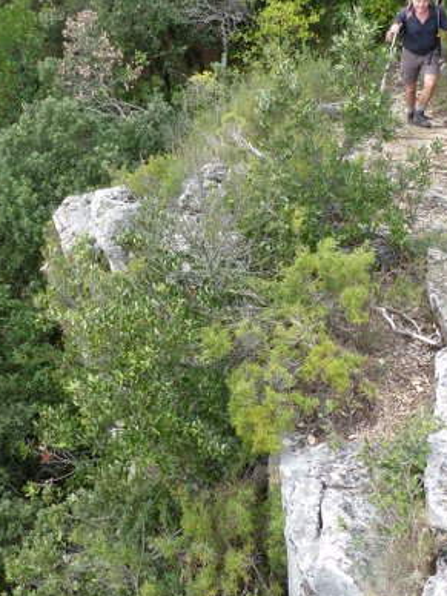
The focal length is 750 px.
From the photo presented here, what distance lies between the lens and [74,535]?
8092 millimetres

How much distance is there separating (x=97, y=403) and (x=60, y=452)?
4534 mm

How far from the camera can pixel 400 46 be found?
11.7 meters

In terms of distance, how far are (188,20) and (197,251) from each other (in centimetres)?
804

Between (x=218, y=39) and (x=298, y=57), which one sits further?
(x=218, y=39)

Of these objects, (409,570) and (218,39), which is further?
(218,39)

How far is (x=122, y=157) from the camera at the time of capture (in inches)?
460

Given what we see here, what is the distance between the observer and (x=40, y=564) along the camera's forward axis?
8.08 meters

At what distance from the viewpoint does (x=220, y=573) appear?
264 inches

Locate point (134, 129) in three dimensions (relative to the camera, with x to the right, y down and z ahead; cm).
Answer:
(-147, -278, 1207)

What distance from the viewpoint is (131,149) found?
1202 cm

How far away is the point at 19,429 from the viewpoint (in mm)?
11011

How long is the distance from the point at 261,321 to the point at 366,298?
0.90 metres

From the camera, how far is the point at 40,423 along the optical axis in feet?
27.4

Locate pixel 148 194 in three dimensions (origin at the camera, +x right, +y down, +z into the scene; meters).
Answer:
(-0.94, -1.29, 9.13)

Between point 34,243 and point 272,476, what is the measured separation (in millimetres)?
7060

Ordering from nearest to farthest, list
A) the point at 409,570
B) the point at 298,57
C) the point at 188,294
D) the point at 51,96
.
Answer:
the point at 409,570, the point at 188,294, the point at 298,57, the point at 51,96

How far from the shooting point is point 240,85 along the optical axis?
10941 millimetres

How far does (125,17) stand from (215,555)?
9.76 metres

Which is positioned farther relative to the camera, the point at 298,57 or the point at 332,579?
the point at 298,57

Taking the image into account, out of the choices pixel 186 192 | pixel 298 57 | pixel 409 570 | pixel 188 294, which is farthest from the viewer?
pixel 298 57

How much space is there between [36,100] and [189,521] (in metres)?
8.73

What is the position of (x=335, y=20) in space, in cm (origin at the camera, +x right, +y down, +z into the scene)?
(217, -540, 1436)
